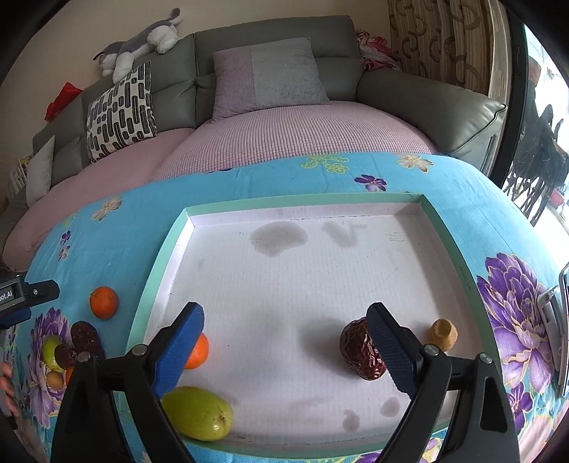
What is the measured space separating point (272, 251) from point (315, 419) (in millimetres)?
160

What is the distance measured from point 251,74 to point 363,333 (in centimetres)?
80.4

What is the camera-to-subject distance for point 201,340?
0.466 feet

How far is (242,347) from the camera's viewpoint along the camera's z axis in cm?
15.7

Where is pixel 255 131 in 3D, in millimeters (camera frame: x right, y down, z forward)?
(-69, -277, 479)

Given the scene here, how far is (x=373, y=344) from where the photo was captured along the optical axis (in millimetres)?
121

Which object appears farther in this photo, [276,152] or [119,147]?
[119,147]

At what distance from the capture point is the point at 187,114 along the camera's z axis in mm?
774

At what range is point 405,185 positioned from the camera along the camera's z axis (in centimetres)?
28.3

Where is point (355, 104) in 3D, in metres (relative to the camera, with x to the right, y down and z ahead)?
(0.259, -0.506, 0.638)

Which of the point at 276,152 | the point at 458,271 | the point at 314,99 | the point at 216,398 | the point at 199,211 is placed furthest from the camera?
the point at 314,99

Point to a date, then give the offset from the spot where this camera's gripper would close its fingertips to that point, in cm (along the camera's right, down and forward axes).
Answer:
(359, 351), offset (4.8, 3.1, -0.7)

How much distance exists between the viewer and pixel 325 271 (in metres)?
0.20

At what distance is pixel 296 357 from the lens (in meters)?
0.15

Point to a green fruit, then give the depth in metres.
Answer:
(197, 413), 0.094 metres

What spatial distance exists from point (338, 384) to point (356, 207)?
0.604 ft

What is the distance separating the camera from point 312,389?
13.0cm

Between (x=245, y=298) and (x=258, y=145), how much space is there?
0.35 metres

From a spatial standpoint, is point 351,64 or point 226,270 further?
point 351,64

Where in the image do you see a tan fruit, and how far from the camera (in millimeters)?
[443,334], 121 millimeters

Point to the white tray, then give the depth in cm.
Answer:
(437, 228), 19.3 cm
